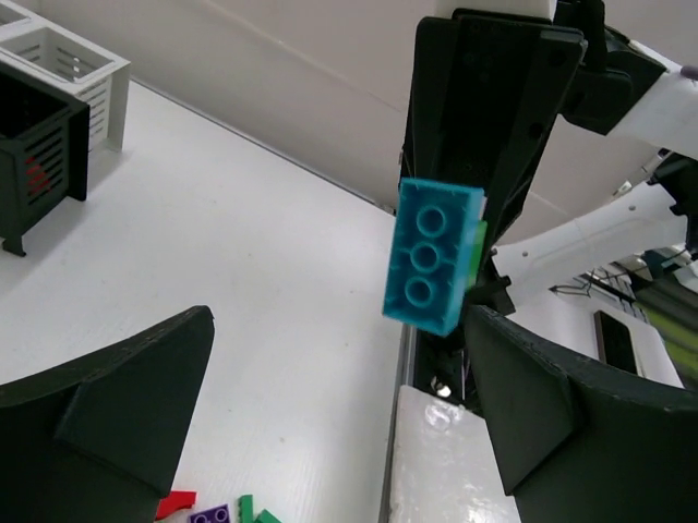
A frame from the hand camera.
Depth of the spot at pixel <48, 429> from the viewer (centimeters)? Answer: I'd estimate 7.2 centimeters.
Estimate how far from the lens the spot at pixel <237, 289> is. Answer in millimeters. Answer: Roughly 515 millimeters.
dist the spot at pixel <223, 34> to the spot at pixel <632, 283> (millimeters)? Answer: ~1076 millimeters
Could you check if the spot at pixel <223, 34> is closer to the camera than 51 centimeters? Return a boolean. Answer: False
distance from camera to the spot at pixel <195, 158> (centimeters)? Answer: About 63.4 centimeters.
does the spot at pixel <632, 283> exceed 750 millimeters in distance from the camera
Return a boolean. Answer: True
